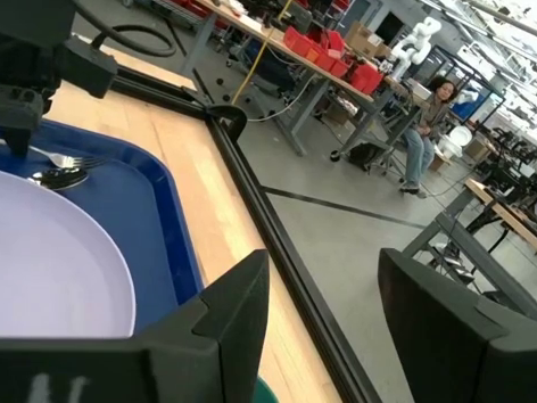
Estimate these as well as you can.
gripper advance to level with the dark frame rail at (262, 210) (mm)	412
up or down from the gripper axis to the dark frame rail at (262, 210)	down
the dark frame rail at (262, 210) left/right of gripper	left
